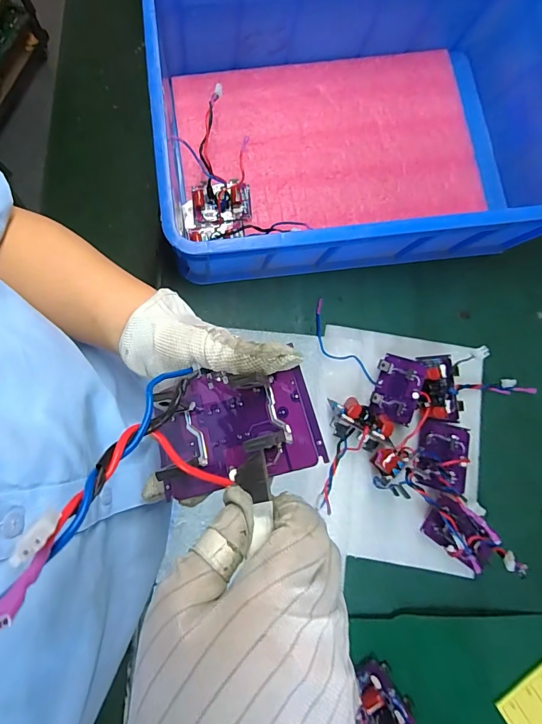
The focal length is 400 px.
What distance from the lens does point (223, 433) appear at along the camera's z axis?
9.33 inches

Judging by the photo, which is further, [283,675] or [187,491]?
[187,491]

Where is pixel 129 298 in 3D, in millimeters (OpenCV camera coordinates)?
(-114, -53, 293)

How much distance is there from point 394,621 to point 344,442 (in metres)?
0.26

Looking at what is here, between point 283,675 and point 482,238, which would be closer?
point 283,675

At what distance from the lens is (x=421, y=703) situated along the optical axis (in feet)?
2.31

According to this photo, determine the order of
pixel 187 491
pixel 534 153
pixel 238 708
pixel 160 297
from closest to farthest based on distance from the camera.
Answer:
pixel 238 708 < pixel 187 491 < pixel 160 297 < pixel 534 153

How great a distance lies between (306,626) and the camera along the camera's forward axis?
0.579 feet

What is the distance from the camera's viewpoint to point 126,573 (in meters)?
0.30

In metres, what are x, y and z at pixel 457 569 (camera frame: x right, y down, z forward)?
(0.255, 0.282, 0.697)

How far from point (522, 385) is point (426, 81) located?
1.839ft

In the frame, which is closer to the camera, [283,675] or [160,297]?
[283,675]

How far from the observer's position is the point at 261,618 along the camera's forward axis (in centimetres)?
17.3

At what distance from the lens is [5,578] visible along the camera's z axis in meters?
0.19

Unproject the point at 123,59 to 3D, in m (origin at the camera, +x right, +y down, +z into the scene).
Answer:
(-0.601, -1.223, 1.346)

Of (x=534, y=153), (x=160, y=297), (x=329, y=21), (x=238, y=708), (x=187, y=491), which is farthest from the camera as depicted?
(x=534, y=153)

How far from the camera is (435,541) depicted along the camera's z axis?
0.69 meters

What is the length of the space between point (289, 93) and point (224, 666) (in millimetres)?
798

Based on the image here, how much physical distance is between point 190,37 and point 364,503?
802 mm

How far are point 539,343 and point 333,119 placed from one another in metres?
0.53

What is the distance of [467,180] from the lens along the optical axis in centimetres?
73.2

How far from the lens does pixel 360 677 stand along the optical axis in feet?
2.23

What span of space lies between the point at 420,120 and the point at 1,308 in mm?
781
